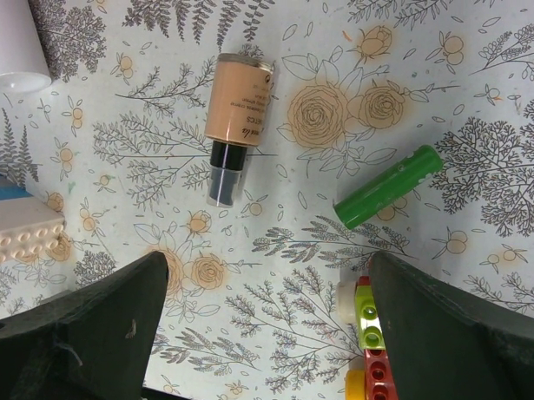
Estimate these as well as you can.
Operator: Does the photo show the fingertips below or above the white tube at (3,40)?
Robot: below
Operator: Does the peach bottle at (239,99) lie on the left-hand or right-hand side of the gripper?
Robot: left
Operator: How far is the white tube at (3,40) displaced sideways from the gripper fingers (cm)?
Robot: 19.3 centimetres left
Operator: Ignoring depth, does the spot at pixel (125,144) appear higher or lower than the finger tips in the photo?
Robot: higher
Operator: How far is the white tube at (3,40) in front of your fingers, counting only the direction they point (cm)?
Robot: 18.6 centimetres
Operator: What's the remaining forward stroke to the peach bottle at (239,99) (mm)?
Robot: 116 millimetres
